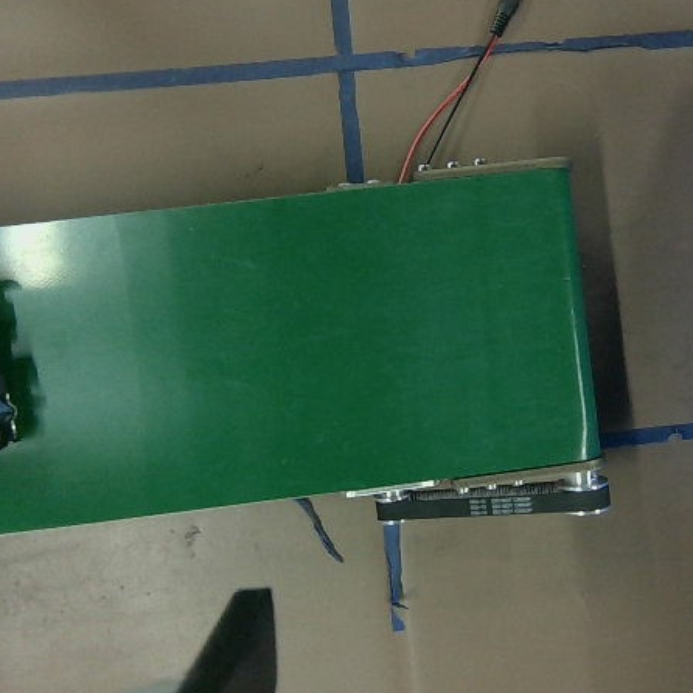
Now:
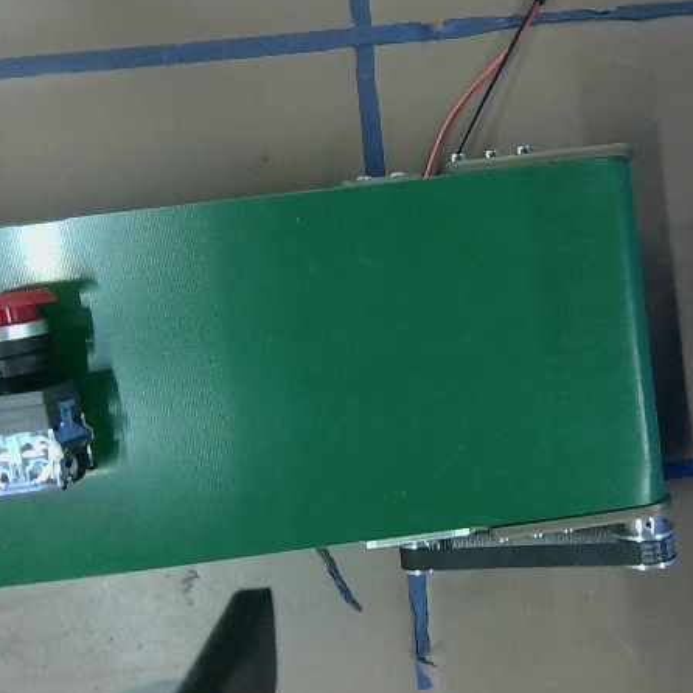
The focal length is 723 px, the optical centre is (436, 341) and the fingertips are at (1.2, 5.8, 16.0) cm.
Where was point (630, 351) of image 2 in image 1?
[569, 334]
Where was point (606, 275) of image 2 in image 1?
[548, 270]
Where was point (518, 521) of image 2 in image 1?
[469, 474]
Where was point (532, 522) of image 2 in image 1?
[486, 475]
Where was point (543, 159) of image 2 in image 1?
[495, 169]
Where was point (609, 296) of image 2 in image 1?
[550, 287]
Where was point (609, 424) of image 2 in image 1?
[549, 393]
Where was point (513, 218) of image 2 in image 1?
[466, 221]
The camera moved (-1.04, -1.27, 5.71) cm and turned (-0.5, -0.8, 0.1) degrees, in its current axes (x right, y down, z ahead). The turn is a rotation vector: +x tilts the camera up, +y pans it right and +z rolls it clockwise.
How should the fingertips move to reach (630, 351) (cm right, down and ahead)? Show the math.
In image 1: (569, 334)
Lens distortion: small
Corrected for the turn = (569, 334) rotated by (0.5, 0.8, -0.1) degrees = (579, 327)
Disparity in x = 579 - 630 = -51 px
Pixels from centre = 579 - 436 = 143 px
Depth = (focal length · move right - pixels from centre · move ahead) / disparity = (723 · (-1.04) - 143 · 5.71) / (-51) = (-751.92 - 816.53) / (-51) = -1568.45 / (-51) = 30.8 cm
Right of the camera = (x - centre x) · depth / focal length = (630 - 436) · 30.8 / 723 = 8.3 cm
Down from the camera = (y - centre y) · depth / focal length = (351 - 341) · 30.8 / 723 = 0.4 cm
From the fingertips = (right, down, depth) - fingertips = (8.3, 0.4, 30.8) - (1.2, 5.8, 16.0) = (7.1, -5.4, 14.8) cm
Is that point where the fingertips would close? no
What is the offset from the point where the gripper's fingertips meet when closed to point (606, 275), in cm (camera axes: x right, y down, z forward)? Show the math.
In image 1: (548, 270)
Lens distortion: small
Corrected for the turn = (548, 270) rotated by (0.5, 0.8, -0.1) degrees = (558, 263)
Disparity in x = 558 - 606 = -48 px
Pixels from centre = 558 - 436 = 122 px
Depth = (focal length · move right - pixels from centre · move ahead) / disparity = (723 · (-1.04) - 122 · 5.71) / (-48) = (-751.92 - 696.62) / (-48) = -1448.54 / (-48) = 30.2 cm
Right of the camera = (x - centre x) · depth / focal length = (606 - 436) · 30.2 / 723 = 7.1 cm
Down from the camera = (y - centre y) · depth / focal length = (275 - 341) · 30.2 / 723 = -2.8 cm
From the fingertips = (right, down, depth) - fingertips = (7.1, -2.8, 30.2) - (1.2, 5.8, 16.0) = (5.9, -8.6, 14.2) cm
Is that point where the fingertips would close? no
